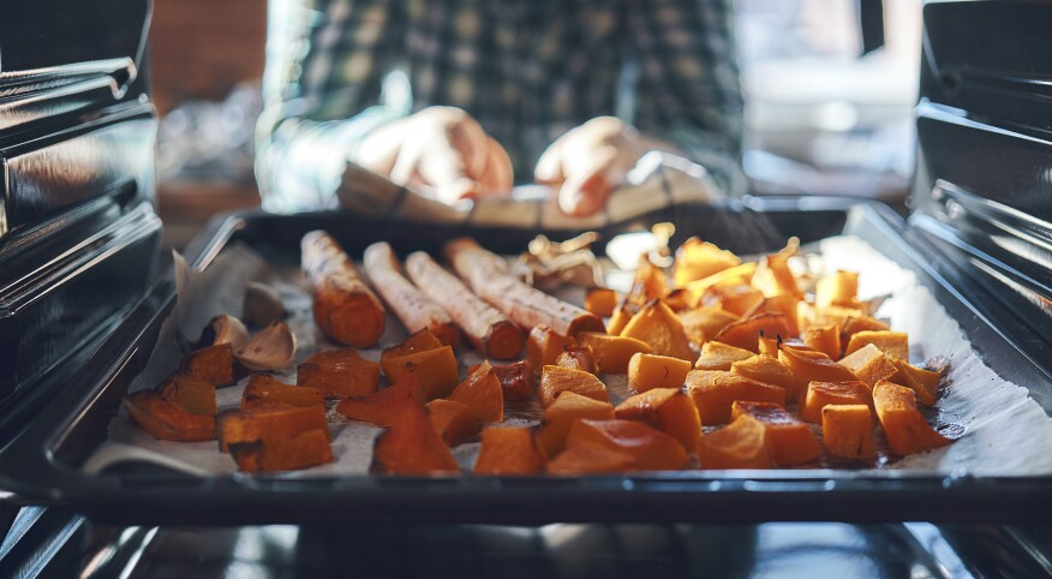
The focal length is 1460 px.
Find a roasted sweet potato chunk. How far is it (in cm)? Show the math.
Position in the image: (632, 442)
Edges: (571, 427), (687, 458)
Apparent size = √((687 − 571)² + (458 − 427)²) = 120 px
Actual size ≈ 4.5 cm
Distance = focal length × actual size / apparent size = 1460 × 4.5 / 120 = 54.8 cm
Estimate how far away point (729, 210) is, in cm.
82.1
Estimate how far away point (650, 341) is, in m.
0.645
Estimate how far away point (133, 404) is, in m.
0.570
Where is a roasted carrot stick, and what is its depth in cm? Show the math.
Position in the image: (515, 292)
Edges: (446, 250), (604, 330)
Apparent size = √((604 − 446)² + (330 − 250)²) = 177 px
Actual size ≈ 8.6 cm
Distance = focal length × actual size / apparent size = 1460 × 8.6 / 177 = 70.9 cm
